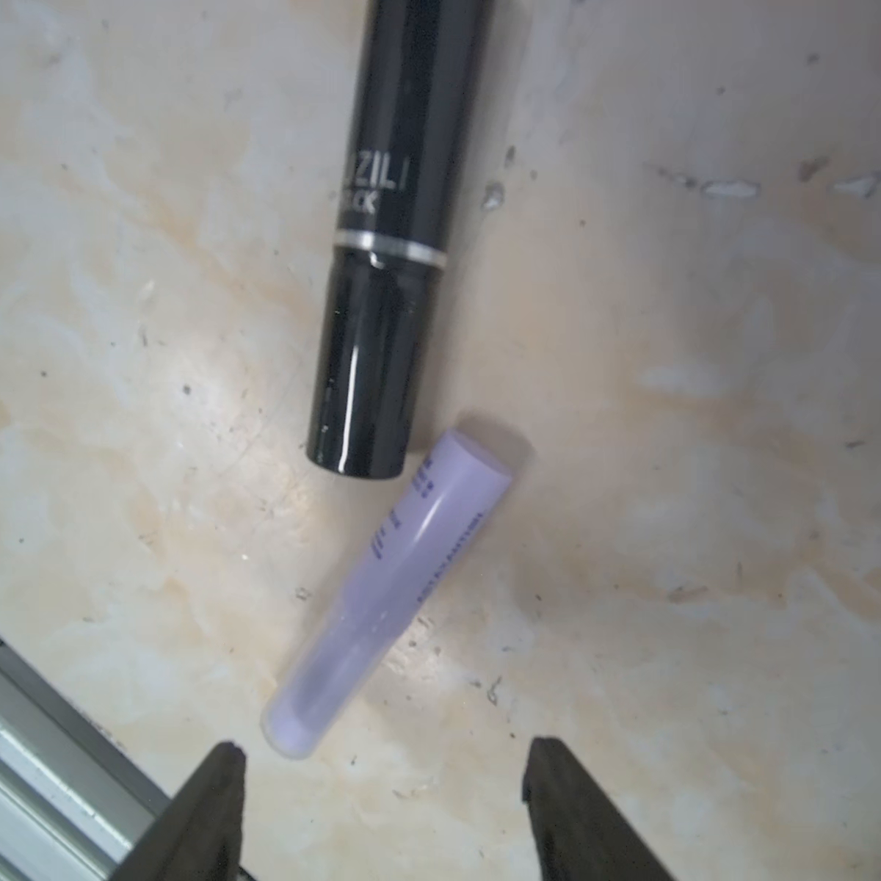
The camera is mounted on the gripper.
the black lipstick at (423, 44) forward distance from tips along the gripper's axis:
3 centimetres
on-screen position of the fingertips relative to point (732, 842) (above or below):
above
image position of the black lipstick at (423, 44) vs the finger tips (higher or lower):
higher
